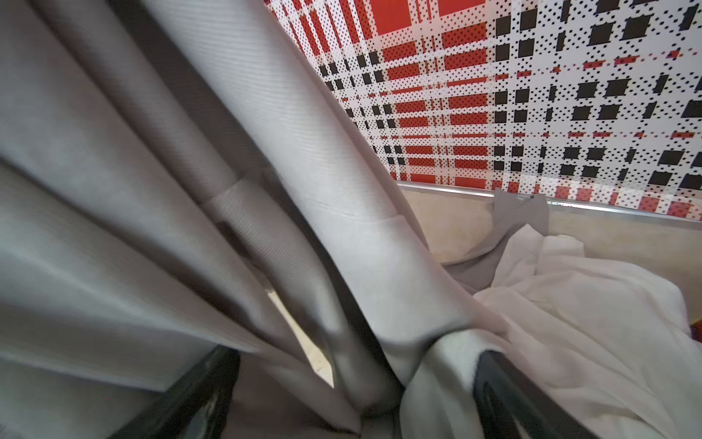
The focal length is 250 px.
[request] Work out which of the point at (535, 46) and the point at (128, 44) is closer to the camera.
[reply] The point at (128, 44)
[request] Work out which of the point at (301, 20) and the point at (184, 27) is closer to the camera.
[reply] The point at (184, 27)
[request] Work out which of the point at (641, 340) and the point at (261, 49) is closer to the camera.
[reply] The point at (261, 49)
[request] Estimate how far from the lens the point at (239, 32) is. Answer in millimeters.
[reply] 65 mm
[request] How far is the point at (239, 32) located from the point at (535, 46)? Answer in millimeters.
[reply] 447 mm
